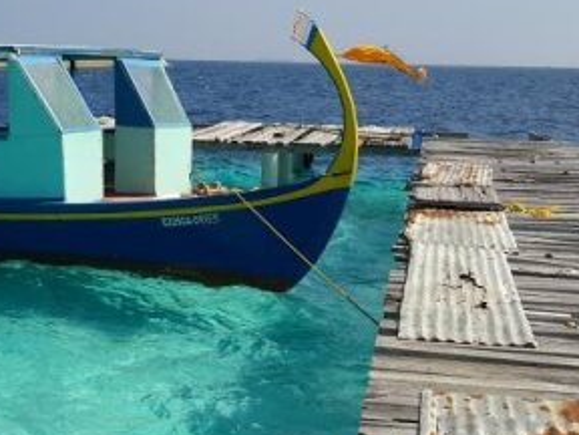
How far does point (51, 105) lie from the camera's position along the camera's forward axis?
13736 mm

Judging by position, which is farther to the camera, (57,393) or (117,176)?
(117,176)

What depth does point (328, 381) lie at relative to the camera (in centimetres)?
1136

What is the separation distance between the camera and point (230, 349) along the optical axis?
489 inches

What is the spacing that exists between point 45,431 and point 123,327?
3.53m

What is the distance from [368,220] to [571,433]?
17944 millimetres

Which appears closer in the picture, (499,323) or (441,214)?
(499,323)

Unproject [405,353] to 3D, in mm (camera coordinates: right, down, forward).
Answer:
(751, 889, 6572)

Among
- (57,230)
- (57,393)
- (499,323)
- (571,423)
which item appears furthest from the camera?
(57,230)

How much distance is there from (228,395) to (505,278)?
3.63 metres

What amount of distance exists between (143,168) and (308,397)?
6203mm

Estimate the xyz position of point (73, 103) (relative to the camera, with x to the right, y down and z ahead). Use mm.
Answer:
(-3134, -1651, 14143)

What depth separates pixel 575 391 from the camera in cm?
604

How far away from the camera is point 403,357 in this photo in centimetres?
650

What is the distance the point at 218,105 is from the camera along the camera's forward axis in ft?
211

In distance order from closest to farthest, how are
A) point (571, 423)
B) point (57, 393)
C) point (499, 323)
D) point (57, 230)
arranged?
point (571, 423), point (499, 323), point (57, 393), point (57, 230)

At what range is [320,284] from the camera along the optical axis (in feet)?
52.6

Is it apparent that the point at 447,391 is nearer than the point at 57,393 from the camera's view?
Yes

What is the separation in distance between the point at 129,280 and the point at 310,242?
3028mm

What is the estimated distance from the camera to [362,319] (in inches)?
563

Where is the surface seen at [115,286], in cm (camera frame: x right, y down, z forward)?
(-260, 104, 1461)

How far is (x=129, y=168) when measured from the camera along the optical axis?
52.1ft

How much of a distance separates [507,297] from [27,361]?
6.15m
